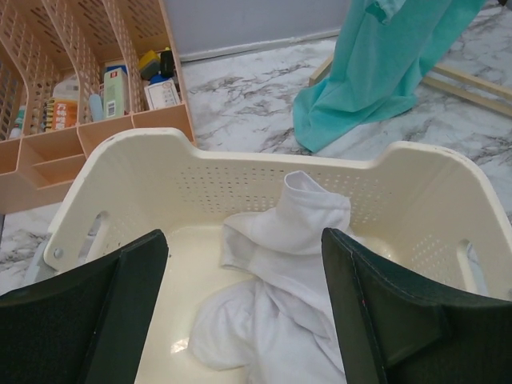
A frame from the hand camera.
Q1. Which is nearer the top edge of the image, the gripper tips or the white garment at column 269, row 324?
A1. The gripper tips.

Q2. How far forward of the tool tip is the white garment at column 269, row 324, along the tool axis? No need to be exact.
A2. Approx. 3 cm.

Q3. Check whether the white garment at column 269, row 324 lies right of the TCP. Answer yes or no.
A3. yes

